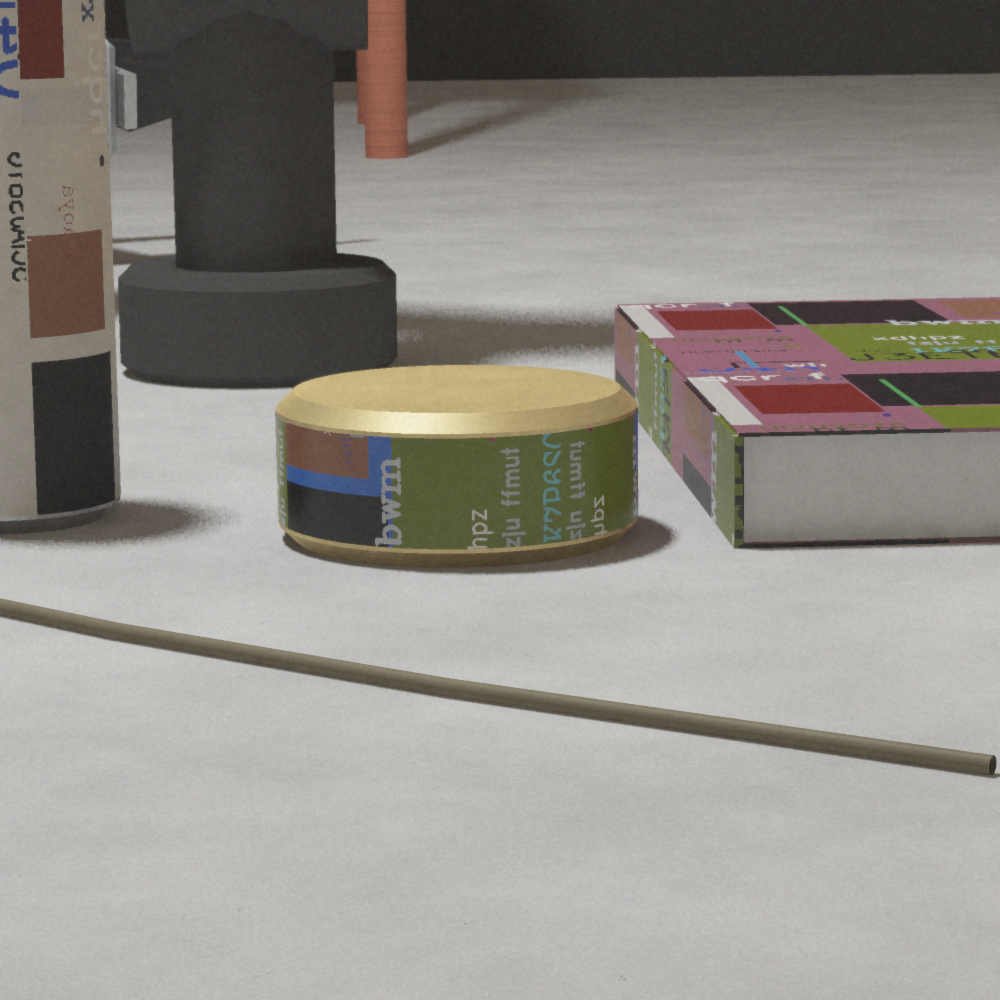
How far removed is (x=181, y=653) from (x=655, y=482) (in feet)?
0.693

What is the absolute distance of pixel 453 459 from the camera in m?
0.659

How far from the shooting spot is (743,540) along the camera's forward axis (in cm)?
68.7

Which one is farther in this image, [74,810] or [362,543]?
[362,543]

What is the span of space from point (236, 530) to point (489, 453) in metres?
0.083

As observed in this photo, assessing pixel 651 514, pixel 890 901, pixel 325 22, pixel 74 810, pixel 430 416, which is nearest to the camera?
pixel 890 901

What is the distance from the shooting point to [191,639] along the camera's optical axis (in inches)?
23.14

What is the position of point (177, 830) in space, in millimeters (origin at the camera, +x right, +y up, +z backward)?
(-51, -52, -471)

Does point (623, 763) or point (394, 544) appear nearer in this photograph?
point (623, 763)

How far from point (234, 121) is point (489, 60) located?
212.8cm

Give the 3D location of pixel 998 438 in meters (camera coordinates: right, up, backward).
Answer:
(0.115, 0.014, -0.687)

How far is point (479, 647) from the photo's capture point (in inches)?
23.28

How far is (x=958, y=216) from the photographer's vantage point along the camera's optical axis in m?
1.499

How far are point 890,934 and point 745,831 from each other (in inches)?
2.07

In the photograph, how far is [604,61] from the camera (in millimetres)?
3049

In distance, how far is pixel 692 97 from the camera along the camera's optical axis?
8.751ft

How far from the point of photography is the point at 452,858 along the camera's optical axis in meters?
0.455
